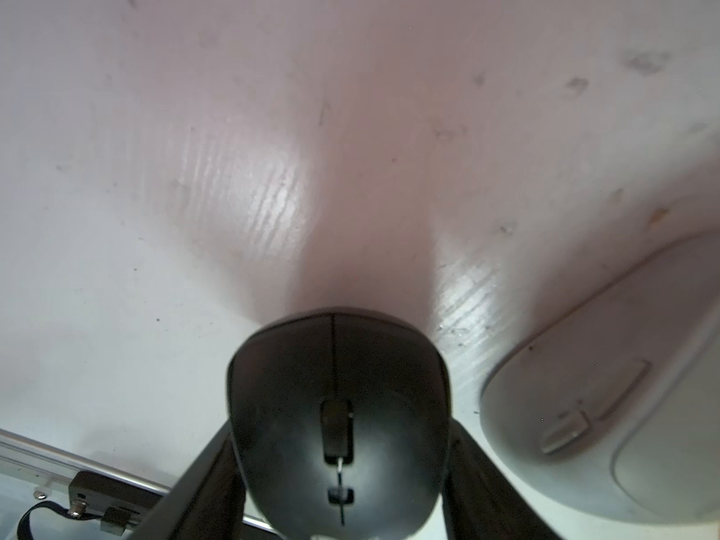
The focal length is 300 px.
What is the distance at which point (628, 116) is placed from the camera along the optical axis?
2.49 inches

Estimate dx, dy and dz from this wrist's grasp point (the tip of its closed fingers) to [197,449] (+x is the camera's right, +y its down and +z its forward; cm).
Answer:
(-9.0, 4.9, 7.7)

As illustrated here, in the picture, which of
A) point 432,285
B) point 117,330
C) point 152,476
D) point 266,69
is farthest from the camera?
point 152,476

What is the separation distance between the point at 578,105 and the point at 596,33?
0.01 meters

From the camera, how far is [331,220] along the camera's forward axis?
8.1 cm

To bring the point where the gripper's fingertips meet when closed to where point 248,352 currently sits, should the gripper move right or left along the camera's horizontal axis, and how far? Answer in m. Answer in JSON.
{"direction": "left", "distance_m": 0.023}

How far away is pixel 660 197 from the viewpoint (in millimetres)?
72

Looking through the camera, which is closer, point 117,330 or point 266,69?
point 266,69

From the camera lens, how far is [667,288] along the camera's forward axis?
0.238 ft

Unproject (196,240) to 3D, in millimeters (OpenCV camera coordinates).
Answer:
(-49, -8, 88)

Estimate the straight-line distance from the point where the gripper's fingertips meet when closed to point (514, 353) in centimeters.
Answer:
6.2

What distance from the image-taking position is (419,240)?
83 millimetres

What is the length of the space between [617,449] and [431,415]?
0.138 ft

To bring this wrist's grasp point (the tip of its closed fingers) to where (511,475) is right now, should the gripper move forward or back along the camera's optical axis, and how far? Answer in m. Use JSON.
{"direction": "forward", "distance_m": 0.053}

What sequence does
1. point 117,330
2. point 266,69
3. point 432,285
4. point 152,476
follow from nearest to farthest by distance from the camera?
point 266,69 < point 432,285 < point 117,330 < point 152,476

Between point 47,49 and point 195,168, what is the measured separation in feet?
0.12

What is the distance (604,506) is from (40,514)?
0.33 metres

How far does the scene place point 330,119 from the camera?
0.219ft

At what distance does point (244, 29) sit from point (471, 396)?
128mm

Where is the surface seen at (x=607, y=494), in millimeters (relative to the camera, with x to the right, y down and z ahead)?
(62, 53, 80)

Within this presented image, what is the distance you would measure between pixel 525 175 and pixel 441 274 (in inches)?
1.23

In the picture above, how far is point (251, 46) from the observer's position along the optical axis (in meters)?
0.06

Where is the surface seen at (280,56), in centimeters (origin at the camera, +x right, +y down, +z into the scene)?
(-1.6, -4.1, 6.1)

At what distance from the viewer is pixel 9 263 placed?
10.0cm

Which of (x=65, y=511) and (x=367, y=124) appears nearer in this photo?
(x=367, y=124)

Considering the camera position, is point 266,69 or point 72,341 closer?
point 266,69

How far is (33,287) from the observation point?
106 millimetres
